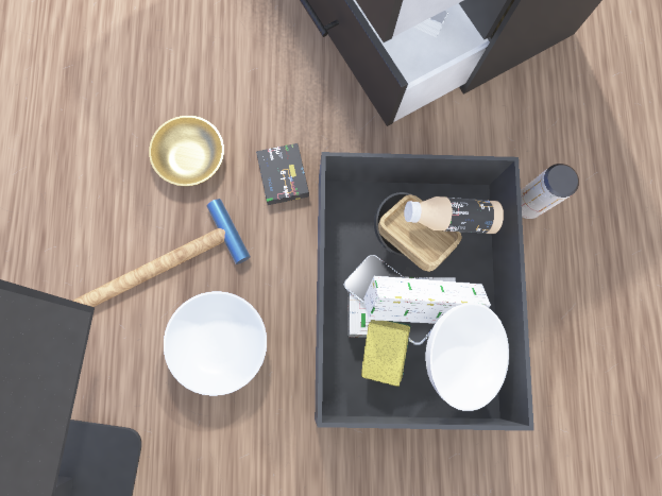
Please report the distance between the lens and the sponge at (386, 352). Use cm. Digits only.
85.2

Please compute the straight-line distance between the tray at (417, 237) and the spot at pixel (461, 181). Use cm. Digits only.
16.8

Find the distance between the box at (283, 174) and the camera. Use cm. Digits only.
95.3

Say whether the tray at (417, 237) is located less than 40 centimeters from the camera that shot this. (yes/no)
no

